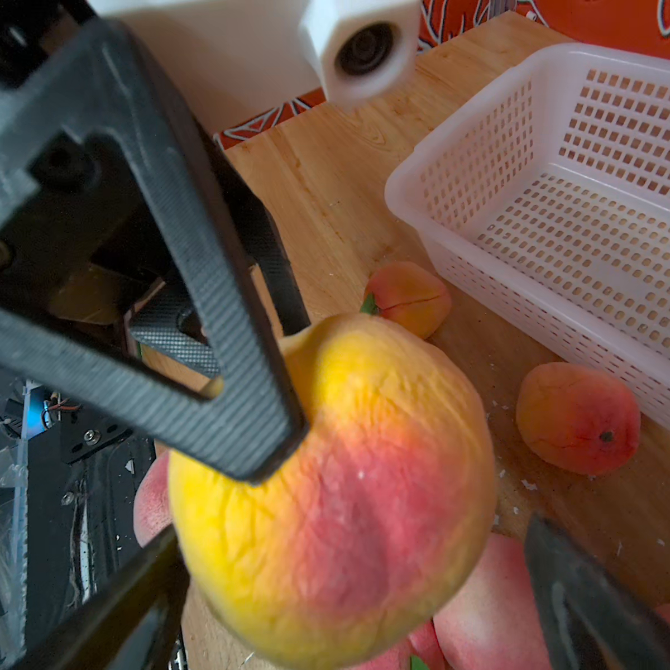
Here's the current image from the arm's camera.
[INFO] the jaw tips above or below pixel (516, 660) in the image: Above.
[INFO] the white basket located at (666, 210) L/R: Right.
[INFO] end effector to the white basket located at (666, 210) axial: 31 cm.
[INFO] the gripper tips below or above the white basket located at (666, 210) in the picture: Below.
